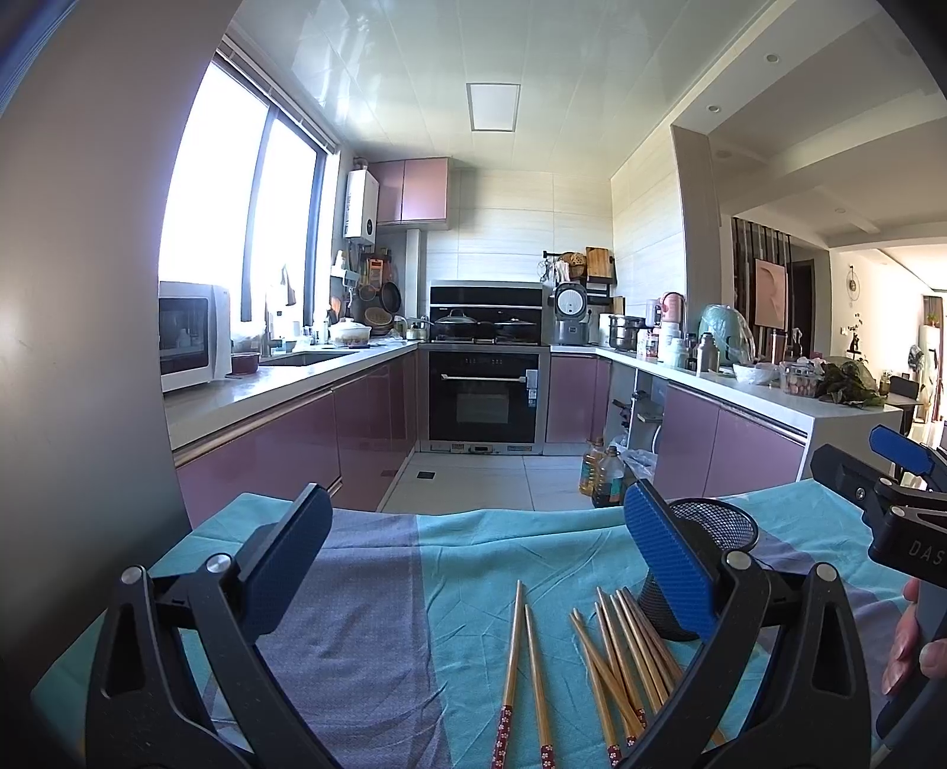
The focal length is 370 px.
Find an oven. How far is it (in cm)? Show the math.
Location: (485, 396)
Opposite edges: (421, 396), (547, 401)
Size in pixels = √((547 − 421)² + (401 − 396)²) = 126 px
True size ≈ 86.5 cm
Depth = focal length × true size / size in pixels = 370 × 86.5 / 126 = 254.0 cm
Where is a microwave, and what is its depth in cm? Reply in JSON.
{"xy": [192, 310], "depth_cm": 64.2}
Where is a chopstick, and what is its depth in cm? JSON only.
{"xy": [518, 610], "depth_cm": 26.4}
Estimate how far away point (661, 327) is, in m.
1.836
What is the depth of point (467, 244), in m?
2.845
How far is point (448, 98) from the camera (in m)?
1.654
